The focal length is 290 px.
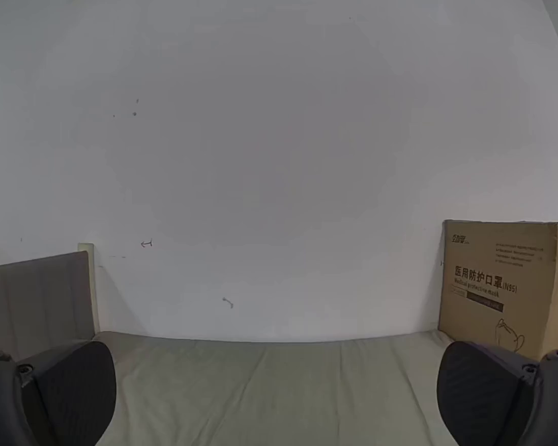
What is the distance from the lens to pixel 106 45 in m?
1.058

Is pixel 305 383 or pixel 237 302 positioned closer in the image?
pixel 305 383

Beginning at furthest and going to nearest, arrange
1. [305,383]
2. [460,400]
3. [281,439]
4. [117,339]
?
1. [117,339]
2. [305,383]
3. [281,439]
4. [460,400]

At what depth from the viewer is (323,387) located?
0.761 metres

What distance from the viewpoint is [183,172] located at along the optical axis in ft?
3.577

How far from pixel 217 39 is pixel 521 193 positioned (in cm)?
164.8

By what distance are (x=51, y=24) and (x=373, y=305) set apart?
2.239 metres

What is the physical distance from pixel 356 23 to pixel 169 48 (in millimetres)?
858

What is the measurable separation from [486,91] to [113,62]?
181.6 centimetres

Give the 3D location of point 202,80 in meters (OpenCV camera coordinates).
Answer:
(-0.320, -0.591, 1.082)

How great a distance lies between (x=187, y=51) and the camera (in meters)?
1.076

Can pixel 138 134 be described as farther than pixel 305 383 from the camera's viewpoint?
Yes

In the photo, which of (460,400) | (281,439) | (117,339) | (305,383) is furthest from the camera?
(117,339)

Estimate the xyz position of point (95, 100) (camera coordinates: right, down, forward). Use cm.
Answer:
(-83.4, -54.7, 106.7)

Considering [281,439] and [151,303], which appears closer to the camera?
[281,439]

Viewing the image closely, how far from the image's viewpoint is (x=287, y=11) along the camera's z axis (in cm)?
108.2

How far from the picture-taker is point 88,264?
102.4 cm

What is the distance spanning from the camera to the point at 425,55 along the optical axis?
3.610 feet

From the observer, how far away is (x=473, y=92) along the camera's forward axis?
3.642ft

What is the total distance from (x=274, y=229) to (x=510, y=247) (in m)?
0.849

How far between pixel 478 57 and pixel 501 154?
527 mm

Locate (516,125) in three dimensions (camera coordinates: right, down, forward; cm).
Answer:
(123.7, -48.7, 111.8)

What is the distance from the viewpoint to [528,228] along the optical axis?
0.661 meters
